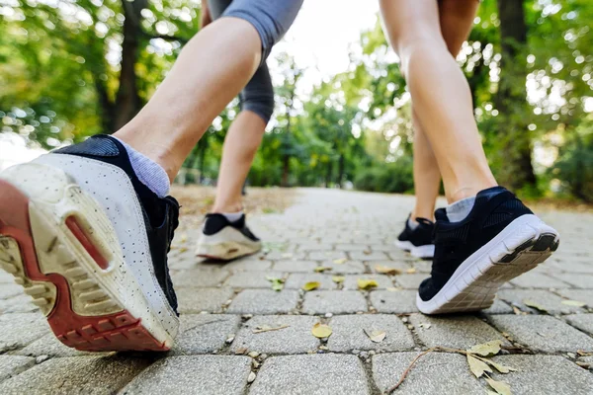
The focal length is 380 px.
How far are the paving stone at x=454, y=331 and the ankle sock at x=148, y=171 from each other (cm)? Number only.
44

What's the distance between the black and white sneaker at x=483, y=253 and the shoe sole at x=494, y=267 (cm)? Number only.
2

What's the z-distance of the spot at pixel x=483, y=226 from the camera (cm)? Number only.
47

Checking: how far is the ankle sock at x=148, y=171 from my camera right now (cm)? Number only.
43

